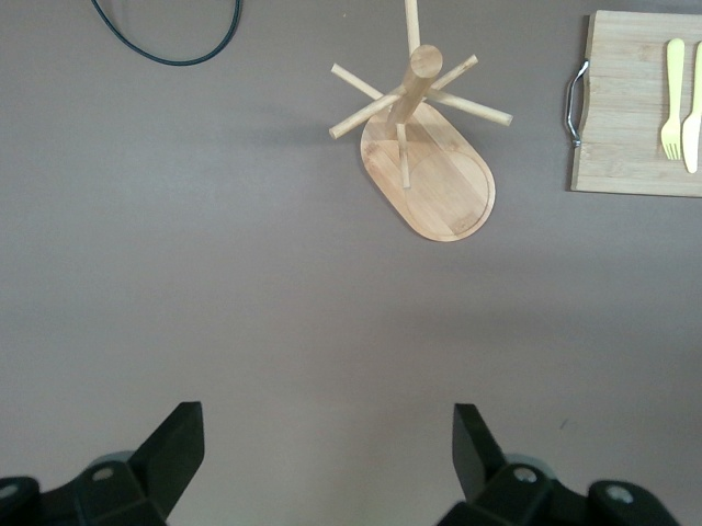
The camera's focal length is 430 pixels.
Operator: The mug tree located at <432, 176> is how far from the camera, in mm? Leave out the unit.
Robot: 602
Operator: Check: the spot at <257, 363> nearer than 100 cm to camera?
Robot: yes
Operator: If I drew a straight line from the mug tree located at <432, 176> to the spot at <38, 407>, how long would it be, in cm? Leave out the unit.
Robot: 68.9
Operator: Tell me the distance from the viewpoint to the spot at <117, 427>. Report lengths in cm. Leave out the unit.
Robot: 65.2
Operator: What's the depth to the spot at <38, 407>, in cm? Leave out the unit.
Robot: 64.7
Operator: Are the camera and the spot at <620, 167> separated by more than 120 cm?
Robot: no
